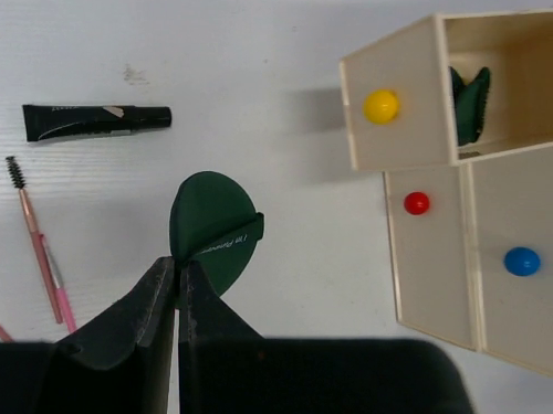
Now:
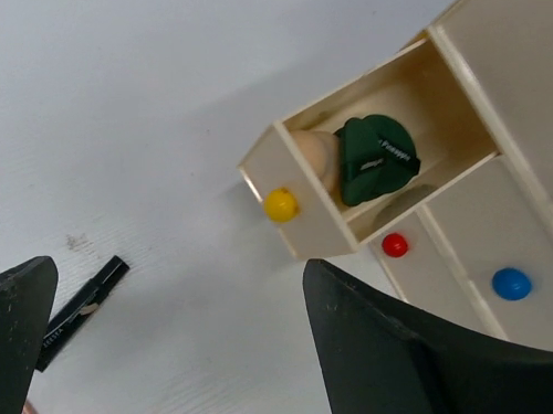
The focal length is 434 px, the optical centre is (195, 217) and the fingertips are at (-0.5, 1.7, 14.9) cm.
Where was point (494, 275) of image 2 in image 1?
[510, 250]
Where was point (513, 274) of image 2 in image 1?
[529, 253]
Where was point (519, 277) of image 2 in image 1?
[533, 257]
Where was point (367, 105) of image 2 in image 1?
[470, 60]
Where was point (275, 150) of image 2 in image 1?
[411, 47]
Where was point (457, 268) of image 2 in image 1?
[471, 238]
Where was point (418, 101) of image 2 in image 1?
[507, 78]
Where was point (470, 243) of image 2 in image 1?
[499, 218]
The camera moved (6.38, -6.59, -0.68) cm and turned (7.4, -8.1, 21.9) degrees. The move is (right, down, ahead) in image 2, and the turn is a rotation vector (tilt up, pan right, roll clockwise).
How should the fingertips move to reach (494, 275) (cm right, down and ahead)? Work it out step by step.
Same point in image 1: (510, 250)
Lens distortion: small
With the camera's turn undone = (510, 250) rotated by (-7.4, 8.1, -21.9) degrees = (613, 165)
Shift in x = 613 - 494 = 119 px
Pixels from centre = 613 - 195 = 418 px
Depth = (focal length * move right - pixels from centre * move ahead) / shift = (434 * 6.38 - 418 * (-0.68)) / 119 = (2768.92 - (-284.24)) / 119 = 3053.16 / 119 = 25.7 cm
Right of the camera ≈ 18.0 cm
Down from the camera ≈ 3.5 cm
From the fingertips = (right, down, depth) - fingertips = (18.0, 3.5, 25.7) - (-0.5, 1.7, 14.9) = (18.5, 1.8, 10.8) cm
Is that point where the fingertips would close? no
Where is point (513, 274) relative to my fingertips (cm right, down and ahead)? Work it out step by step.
Same point in image 1: (529, 253)
Lens distortion: small
With the camera's turn undone = (529, 253) rotated by (-7.4, 8.1, -21.9) degrees = (637, 159)
Shift in x = 637 - 513 = 124 px
Pixels from centre = 637 - 195 = 442 px
Depth = (focal length * move right - pixels from centre * move ahead) / shift = (434 * 6.38 - 442 * (-0.68)) / 124 = (2768.92 - (-300.56)) / 124 = 3069.48 / 124 = 24.8 cm
Right of the camera ≈ 18.5 cm
Down from the camera ≈ 3.3 cm
From the fingertips = (right, down, depth) - fingertips = (18.5, 3.3, 24.8) - (-0.5, 1.7, 14.9) = (19.0, 1.6, 9.9) cm
Is that point where the fingertips would close? no
